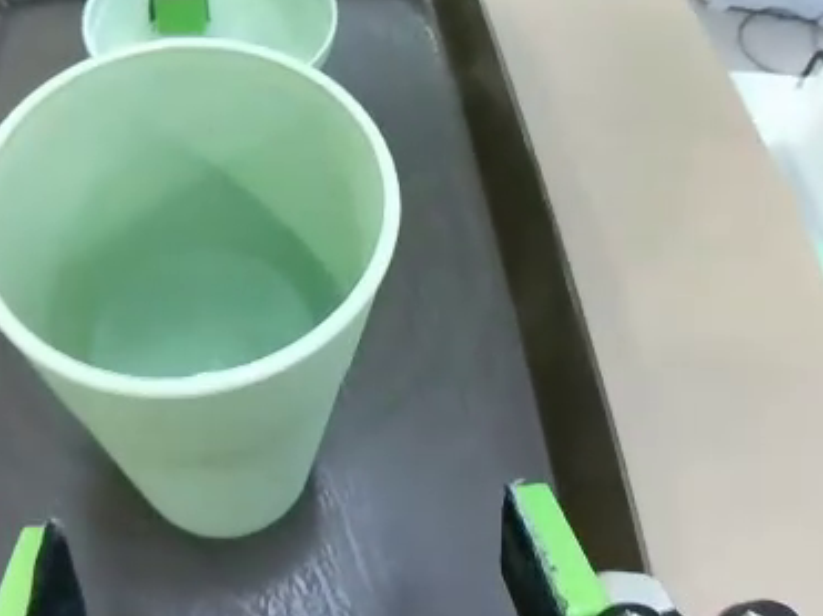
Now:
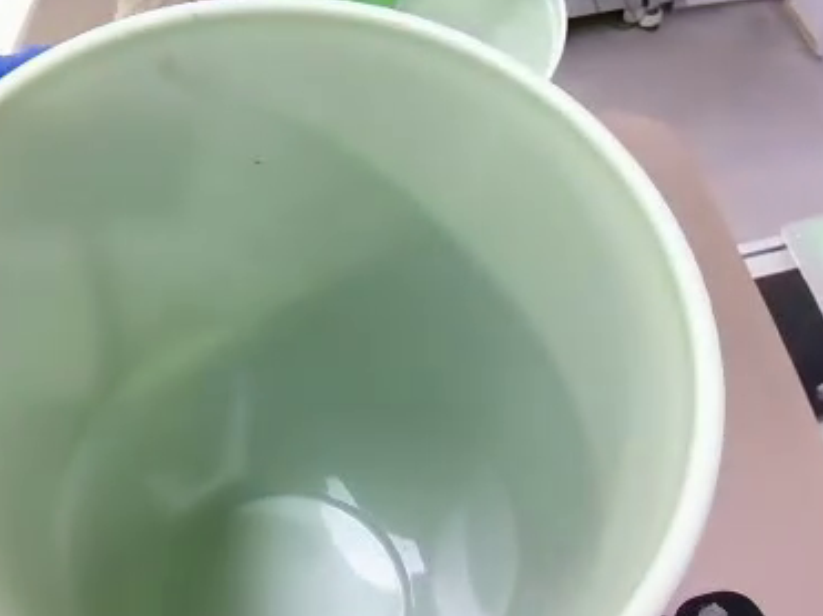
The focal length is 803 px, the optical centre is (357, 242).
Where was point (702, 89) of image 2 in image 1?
hidden
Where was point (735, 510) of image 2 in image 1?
[721, 308]
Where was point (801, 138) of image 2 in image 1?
hidden
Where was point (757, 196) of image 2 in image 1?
hidden
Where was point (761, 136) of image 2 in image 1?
hidden
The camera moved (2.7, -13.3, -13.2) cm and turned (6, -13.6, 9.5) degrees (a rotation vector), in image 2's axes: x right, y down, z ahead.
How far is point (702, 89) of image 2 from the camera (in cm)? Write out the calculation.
Match in image 1: hidden, so can't triangulate
Estimated depth ≈ 191.5 cm
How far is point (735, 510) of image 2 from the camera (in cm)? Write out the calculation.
Match in image 1: (721, 308)
Lens distortion: too large to triangulate
Estimated depth ≈ 43.1 cm
